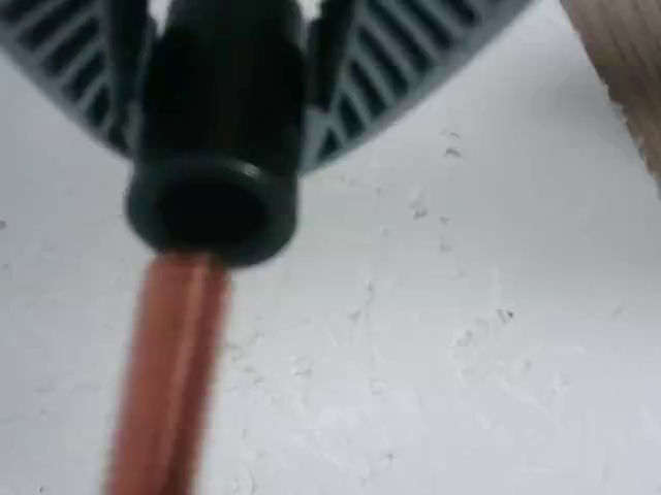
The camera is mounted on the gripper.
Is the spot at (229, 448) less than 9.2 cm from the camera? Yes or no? No.
